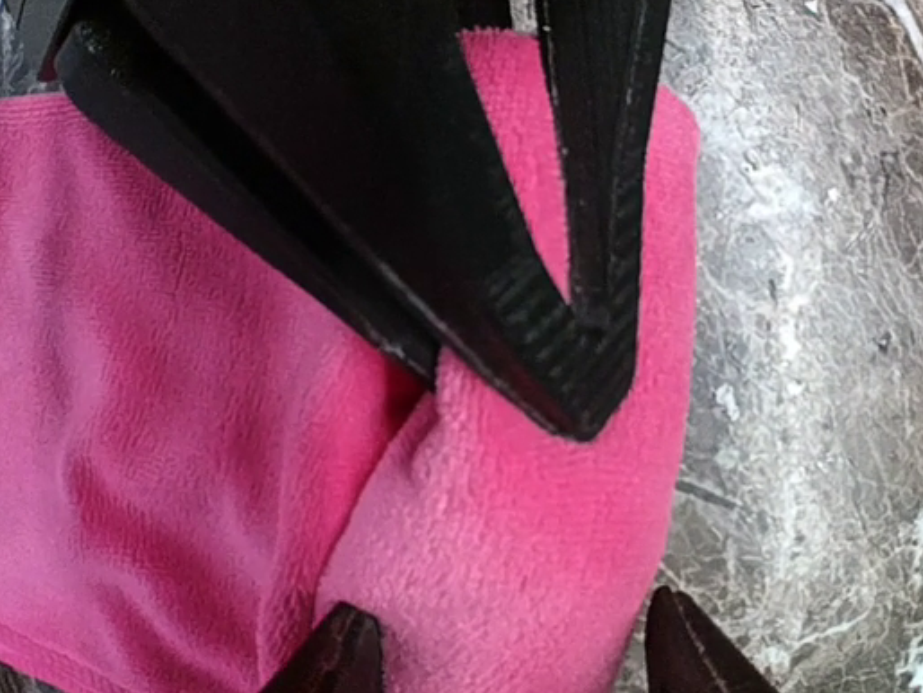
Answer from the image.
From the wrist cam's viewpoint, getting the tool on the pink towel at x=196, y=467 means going up.
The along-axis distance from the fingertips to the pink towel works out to 22 millimeters.
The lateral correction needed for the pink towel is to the left.
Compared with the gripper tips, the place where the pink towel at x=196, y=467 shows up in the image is higher.
